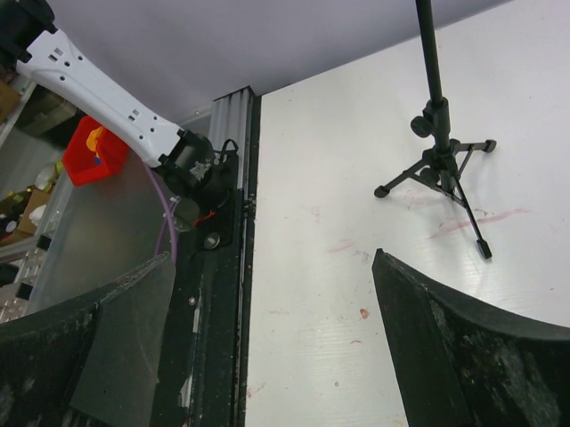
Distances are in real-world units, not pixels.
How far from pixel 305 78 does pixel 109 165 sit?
48.3 centimetres

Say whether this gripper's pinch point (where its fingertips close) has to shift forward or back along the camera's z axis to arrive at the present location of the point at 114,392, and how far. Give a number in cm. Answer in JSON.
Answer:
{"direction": "back", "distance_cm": 5.2}

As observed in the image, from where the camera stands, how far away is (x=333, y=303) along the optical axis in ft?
1.46

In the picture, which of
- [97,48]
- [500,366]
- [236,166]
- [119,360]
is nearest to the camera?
[500,366]

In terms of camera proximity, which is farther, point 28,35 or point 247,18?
point 247,18

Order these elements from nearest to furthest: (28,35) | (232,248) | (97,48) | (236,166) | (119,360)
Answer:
1. (119,360)
2. (28,35)
3. (232,248)
4. (236,166)
5. (97,48)

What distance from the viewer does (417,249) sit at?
0.43 meters

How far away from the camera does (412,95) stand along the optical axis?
56.4 centimetres

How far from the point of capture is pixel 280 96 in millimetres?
711

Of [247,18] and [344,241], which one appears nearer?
[344,241]

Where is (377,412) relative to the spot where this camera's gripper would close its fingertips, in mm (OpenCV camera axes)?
(100, 187, 215)

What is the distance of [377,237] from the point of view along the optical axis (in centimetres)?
46.5

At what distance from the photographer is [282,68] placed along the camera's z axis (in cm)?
74.1

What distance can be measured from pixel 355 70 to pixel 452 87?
188 millimetres

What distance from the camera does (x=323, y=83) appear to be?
2.211ft

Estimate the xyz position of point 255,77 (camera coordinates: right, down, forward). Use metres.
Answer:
(-0.070, -0.299, 0.757)

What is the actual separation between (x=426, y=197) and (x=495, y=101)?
0.594 feet

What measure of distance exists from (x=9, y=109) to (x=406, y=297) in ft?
8.66

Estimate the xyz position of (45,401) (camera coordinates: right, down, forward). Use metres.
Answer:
(-0.049, 0.038, 0.070)

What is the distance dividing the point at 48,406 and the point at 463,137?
1.740ft

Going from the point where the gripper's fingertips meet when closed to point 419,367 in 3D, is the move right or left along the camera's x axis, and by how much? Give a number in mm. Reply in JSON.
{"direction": "right", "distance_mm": 44}

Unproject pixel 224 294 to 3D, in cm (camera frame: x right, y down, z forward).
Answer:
(-9.3, 11.7, 52.2)

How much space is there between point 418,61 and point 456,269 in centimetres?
38.3

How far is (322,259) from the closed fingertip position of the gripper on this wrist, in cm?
34.0

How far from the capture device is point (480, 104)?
50.2cm

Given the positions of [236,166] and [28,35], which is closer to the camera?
[28,35]

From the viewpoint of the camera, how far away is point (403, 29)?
0.67 m
